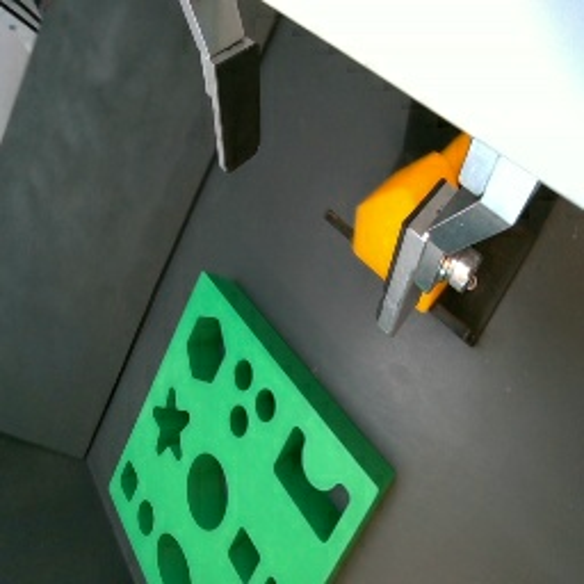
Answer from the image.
For this image, determine the depth of pixel <363, 51>.
(a) 3.1 inches
(b) 5.3 inches
(c) 9.0 inches

a

Judging by depth only, is pixel <288, 318> nearer to the viewer than pixel <564, 402>?
(a) No
(b) Yes

a

does pixel <580, 443> exceed 4.4 inches in distance from the camera
(a) Yes
(b) No

a

Give me the depth of pixel <341, 331>.
(a) 13.4 inches
(b) 5.4 inches
(c) 8.5 inches

a

how far away is pixel <564, 402> from pixel <363, 51>
(a) 10.4 inches
(b) 5.1 inches
(c) 21.0 inches

a

